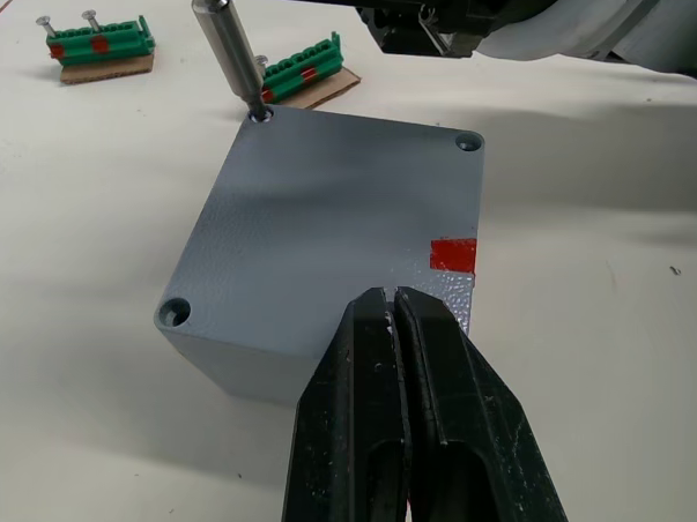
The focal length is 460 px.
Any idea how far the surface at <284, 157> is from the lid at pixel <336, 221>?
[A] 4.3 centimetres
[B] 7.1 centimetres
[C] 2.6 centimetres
C
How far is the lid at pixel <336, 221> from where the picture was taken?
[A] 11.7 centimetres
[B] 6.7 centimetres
A
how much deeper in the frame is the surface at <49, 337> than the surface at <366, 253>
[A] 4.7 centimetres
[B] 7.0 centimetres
A
